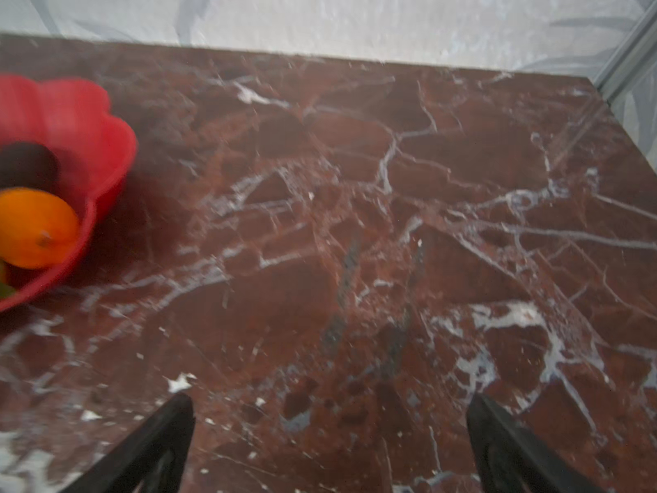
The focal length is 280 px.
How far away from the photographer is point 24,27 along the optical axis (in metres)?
0.42

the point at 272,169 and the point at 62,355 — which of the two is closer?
the point at 62,355

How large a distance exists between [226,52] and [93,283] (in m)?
0.33

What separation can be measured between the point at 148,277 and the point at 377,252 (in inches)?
6.93

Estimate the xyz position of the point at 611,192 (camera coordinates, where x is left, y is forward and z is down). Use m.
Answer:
(-0.269, 0.266, -0.048)

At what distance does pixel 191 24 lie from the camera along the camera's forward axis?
0.40 meters

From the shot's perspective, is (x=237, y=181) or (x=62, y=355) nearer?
(x=62, y=355)

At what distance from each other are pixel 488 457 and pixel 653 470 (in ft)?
0.54

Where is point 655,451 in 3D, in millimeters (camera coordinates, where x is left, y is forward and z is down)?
(-190, 161, 111)

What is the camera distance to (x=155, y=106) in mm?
315

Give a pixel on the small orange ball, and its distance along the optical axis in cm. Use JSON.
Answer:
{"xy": [28, 226], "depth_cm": 17.8}

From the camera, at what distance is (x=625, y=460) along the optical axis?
159 millimetres

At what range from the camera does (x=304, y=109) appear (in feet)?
1.05

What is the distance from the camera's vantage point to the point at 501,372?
0.593 ft

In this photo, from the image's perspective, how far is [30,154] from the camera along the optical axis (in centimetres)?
21.8

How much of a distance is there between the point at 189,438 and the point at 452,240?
8.47 inches

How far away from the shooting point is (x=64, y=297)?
19.7 cm
